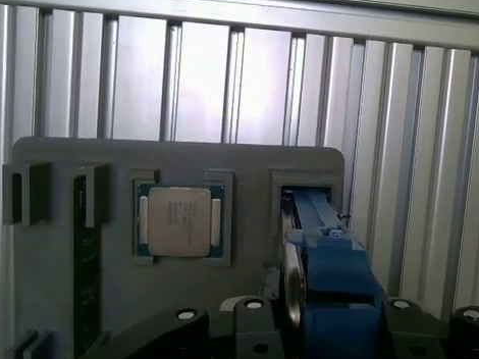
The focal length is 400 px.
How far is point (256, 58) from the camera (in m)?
0.258
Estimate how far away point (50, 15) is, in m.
0.250
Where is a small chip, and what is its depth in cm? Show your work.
Pixel: (178, 210)
Endpoints: (179, 188), (179, 256)
Size in the image = 256 - 188 = 68 px
Real size ~ 4.2 cm
Distance = focal length * real size / size in the image = 400 * 4.2 / 68 = 24.7 cm
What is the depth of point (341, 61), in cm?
26.2
